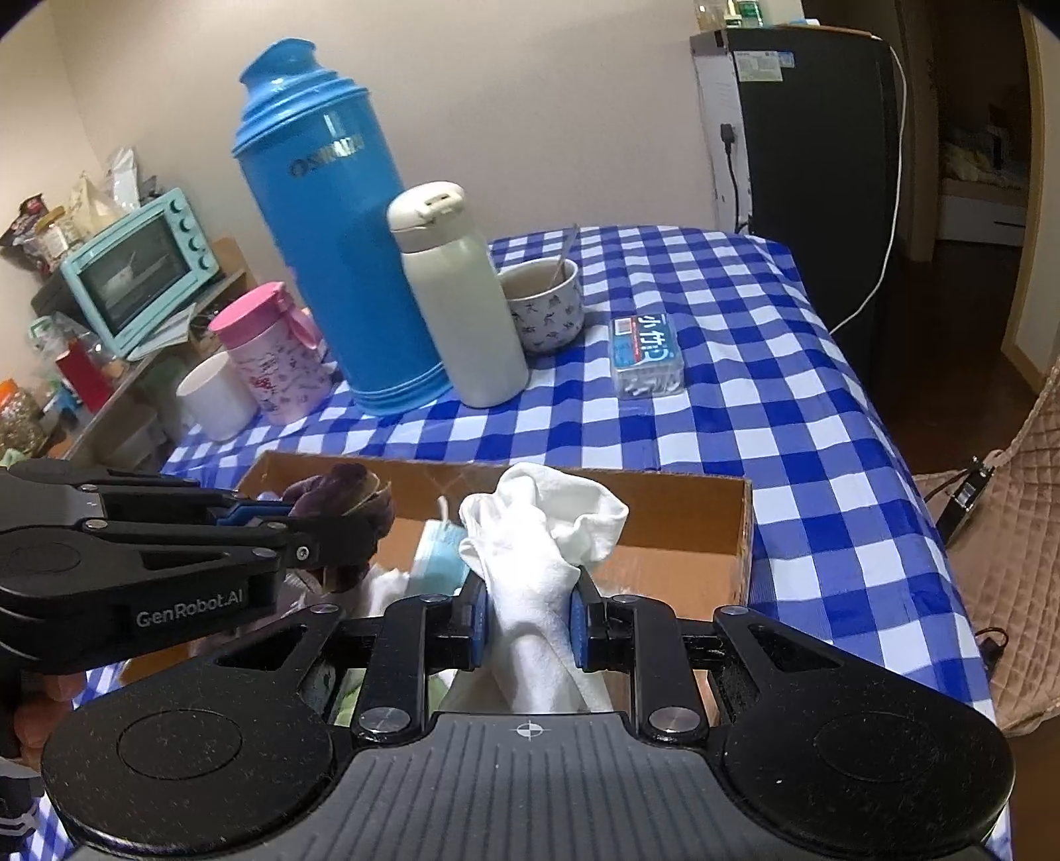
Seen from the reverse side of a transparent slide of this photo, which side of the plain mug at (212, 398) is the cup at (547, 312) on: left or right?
left

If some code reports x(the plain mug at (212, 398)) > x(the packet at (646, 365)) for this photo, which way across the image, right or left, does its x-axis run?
left

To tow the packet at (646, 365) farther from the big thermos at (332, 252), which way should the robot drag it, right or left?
right

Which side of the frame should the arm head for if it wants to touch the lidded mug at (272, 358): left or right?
left

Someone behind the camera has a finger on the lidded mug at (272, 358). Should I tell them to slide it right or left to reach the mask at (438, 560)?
right

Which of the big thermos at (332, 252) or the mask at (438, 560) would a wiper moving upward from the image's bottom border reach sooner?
the mask

